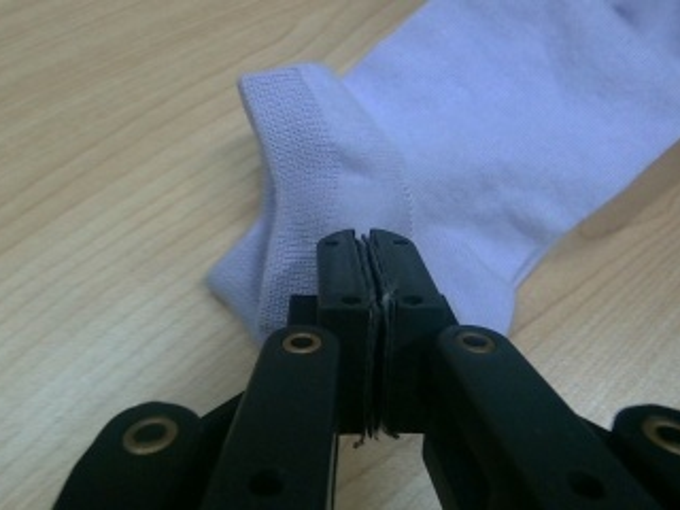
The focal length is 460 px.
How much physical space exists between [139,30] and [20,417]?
14.1 cm

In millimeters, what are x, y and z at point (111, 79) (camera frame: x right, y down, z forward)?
(-82, -63, 161)

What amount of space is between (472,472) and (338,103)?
0.272 feet

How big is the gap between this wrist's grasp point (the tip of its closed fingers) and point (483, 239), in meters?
0.038

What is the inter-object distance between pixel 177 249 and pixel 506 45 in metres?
0.137

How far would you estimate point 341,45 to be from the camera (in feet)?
0.578

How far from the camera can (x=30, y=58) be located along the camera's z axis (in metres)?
0.163

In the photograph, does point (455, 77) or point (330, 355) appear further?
point (455, 77)

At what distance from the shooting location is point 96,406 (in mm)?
113

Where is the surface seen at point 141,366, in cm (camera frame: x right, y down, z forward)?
(-5.2, 2.9, 11.8)

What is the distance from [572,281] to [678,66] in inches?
4.17

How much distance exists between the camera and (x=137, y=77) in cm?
16.2

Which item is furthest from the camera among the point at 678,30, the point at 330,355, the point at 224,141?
the point at 678,30

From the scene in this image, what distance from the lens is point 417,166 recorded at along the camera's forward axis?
0.130m

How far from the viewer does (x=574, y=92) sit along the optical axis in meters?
0.171

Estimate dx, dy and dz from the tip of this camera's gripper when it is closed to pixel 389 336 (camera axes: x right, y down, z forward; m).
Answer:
(0.004, 0.006, -0.038)

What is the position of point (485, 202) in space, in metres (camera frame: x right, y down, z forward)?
(0.040, -0.014, 0.130)

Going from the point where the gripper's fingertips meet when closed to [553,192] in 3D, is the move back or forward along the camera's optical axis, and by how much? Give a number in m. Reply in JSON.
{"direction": "forward", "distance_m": 0.033}

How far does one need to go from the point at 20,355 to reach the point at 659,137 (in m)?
0.213

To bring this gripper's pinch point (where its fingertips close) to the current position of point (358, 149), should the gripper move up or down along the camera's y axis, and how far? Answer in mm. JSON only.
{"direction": "up", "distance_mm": 32}

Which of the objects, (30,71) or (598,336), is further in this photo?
(30,71)

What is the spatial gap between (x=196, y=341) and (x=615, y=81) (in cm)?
17.3

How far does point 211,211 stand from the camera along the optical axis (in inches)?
5.52

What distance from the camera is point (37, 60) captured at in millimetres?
162

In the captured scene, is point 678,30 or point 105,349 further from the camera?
point 678,30

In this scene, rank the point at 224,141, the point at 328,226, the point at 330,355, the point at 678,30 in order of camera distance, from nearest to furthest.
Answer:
the point at 330,355, the point at 328,226, the point at 224,141, the point at 678,30

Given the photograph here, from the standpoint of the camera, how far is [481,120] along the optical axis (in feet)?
0.482
